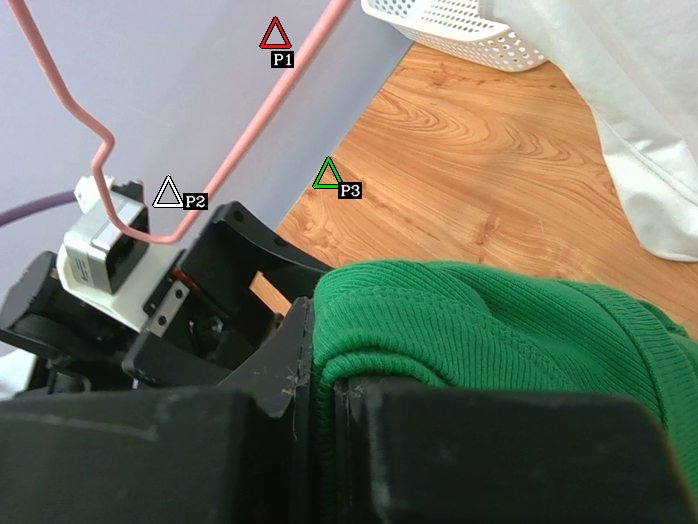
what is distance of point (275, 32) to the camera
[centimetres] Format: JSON {"estimate_cm": 67.6}
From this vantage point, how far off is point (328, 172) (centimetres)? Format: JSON {"estimate_cm": 70.3}
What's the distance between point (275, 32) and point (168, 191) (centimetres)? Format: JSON {"estimate_cm": 28.3}
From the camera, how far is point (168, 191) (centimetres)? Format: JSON {"estimate_cm": 69.7}
